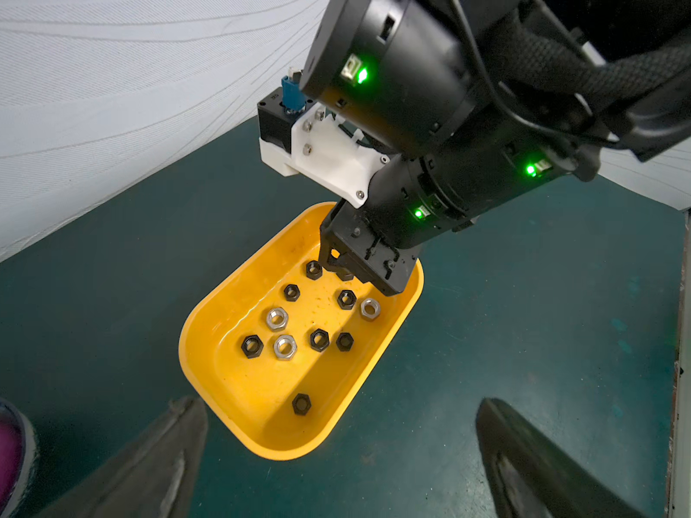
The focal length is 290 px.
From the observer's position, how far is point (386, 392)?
0.320 m

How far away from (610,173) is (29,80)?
2.952 ft

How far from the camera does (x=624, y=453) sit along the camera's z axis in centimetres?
31.6

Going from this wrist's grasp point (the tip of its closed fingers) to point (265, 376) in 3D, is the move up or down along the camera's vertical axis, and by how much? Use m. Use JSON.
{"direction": "down", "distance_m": 0.069}

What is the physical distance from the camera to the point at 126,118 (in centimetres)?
37.4

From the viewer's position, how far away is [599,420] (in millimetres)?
329

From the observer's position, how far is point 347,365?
0.326 meters

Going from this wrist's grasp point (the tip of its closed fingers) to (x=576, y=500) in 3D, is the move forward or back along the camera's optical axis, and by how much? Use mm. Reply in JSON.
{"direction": "back", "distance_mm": 35}

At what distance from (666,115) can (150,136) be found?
51.4 cm

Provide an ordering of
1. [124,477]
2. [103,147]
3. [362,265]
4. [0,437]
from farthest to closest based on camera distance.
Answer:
1. [103,147]
2. [0,437]
3. [362,265]
4. [124,477]

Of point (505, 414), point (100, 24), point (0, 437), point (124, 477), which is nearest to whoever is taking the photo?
point (124, 477)

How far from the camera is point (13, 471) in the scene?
0.711 feet

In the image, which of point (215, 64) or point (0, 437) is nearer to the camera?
point (0, 437)

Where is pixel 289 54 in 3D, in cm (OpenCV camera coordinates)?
(-10.6, -36.0, 53.3)

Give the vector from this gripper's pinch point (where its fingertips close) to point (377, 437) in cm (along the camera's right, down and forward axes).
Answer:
(3.3, 12.0, 20.0)

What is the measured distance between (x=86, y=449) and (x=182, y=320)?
127 millimetres

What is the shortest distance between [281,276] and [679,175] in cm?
71.4

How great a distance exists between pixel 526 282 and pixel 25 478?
0.540 metres

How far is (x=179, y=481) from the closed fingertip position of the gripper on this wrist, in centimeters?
4.8

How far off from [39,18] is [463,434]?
57.3cm

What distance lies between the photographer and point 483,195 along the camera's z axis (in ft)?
0.475

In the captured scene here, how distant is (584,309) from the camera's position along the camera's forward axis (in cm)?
39.8

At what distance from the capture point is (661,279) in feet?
1.438

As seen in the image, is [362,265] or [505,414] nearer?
[505,414]

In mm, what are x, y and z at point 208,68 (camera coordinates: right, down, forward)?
(-206, -269, 427)

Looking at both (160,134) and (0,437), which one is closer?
(0,437)

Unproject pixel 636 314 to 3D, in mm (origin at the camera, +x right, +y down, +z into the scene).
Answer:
(397, 71, 404)
